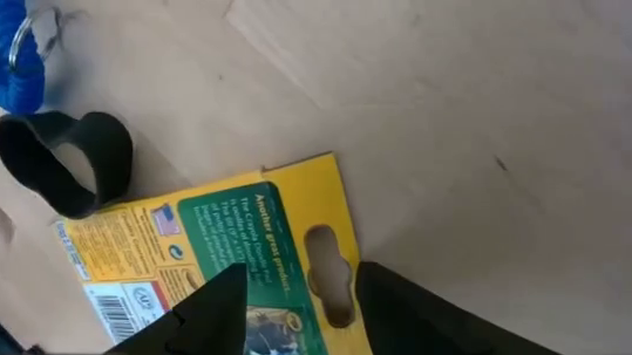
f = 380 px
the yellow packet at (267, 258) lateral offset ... left: 10 millimeters
